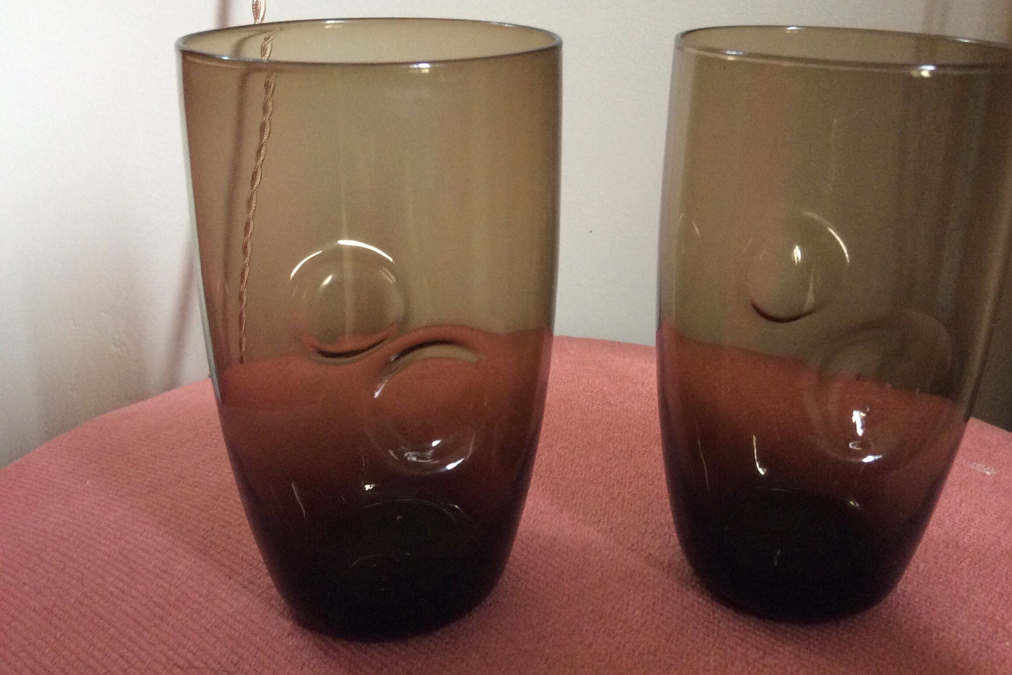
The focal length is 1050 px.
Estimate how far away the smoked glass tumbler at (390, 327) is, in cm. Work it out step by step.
Opposite edges: (366, 18), (366, 637)
Physical span ≈ 13.9 cm
Span in pixels = 637 - 18 = 619 px
Depth = focal length · physical span / span in pixels = 1050 · 13.9 / 619 = 23.6 cm
